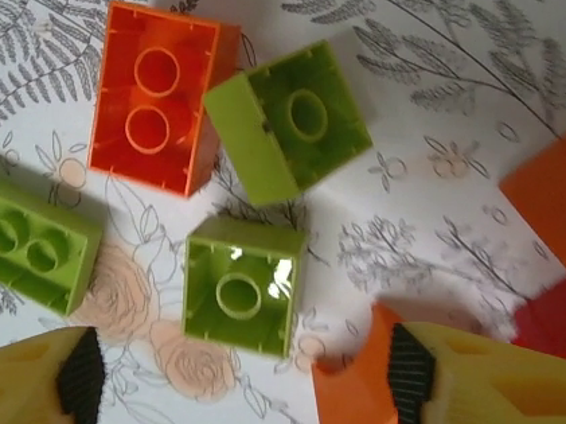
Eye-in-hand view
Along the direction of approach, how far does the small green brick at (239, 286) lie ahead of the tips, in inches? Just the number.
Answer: 2.0
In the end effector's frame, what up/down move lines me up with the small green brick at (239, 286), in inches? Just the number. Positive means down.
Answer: 1.1
